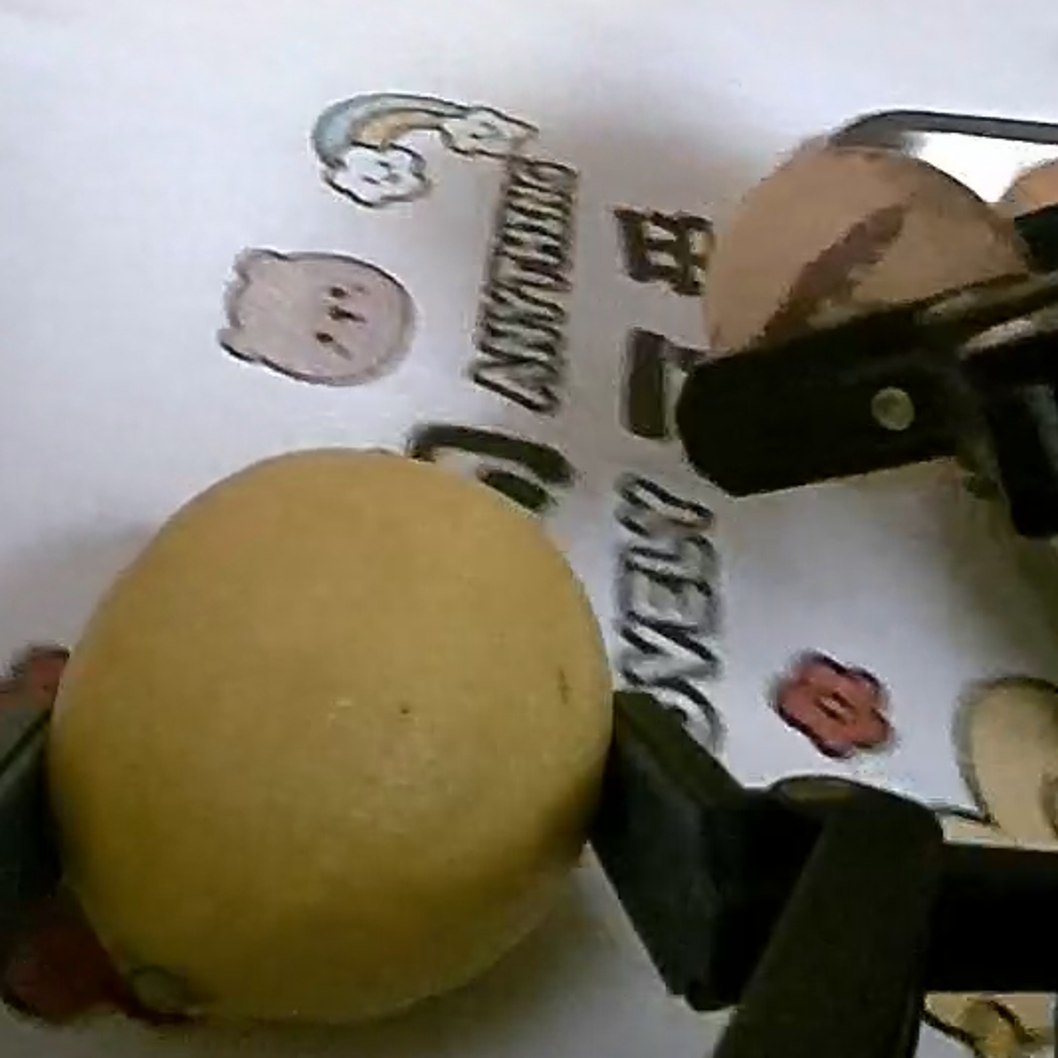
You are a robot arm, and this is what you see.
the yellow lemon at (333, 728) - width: 5.0 cm
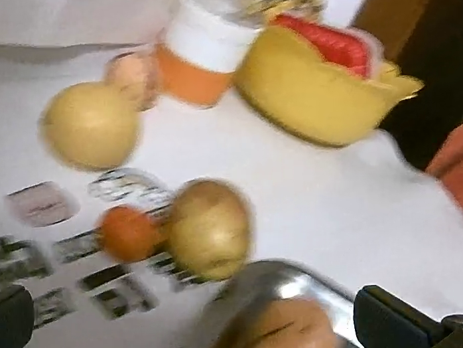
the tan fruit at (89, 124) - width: 5.9 cm
